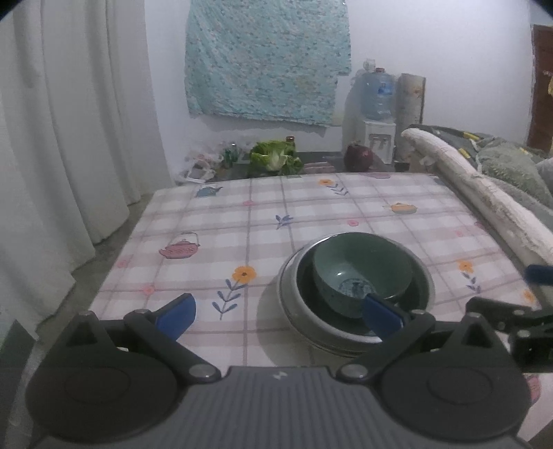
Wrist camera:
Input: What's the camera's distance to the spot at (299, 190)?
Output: It's about 0.580 m away.
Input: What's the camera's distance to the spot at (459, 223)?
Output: It's about 0.447 m away.
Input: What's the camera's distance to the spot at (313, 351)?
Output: It's about 0.266 m away.
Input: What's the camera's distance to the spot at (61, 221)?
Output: It's about 0.936 m away.
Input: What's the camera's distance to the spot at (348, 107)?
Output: It's about 1.930 m away.
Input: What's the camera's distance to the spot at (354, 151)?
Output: It's about 0.754 m away.
